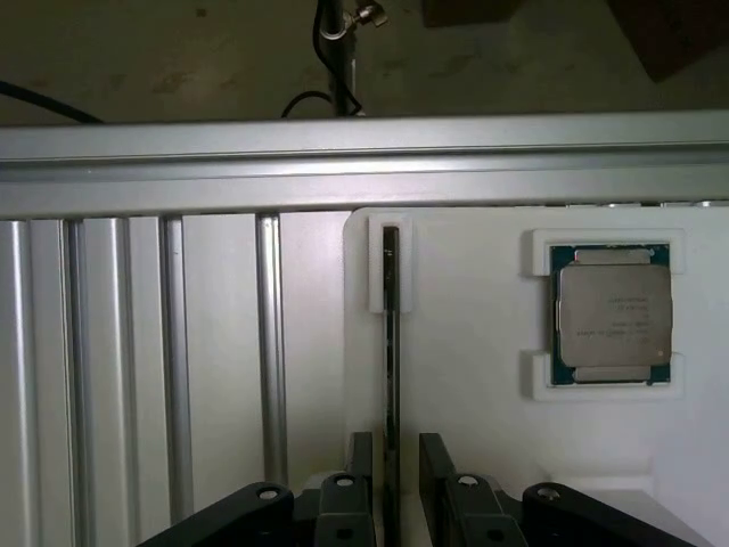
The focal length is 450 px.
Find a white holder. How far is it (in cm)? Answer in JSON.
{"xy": [490, 457], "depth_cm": 17.6}
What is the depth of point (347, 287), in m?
0.178
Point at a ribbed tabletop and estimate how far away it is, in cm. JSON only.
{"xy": [138, 366], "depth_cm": 18.4}
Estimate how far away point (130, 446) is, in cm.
18.5
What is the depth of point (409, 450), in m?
0.176
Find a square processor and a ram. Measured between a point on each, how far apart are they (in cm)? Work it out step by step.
Square processor: pixel (612, 317), depth ≈ 16.4 cm
Ram: pixel (392, 329), depth ≈ 16.1 cm
Difference across the image ≈ 8.2 cm
Depth difference = 16.4 - 16.1 = 0.3 cm
Straight-line distance = √(difference across the image² + depth difference²) = √(8.2² + 0.3²) = 8.2 cm
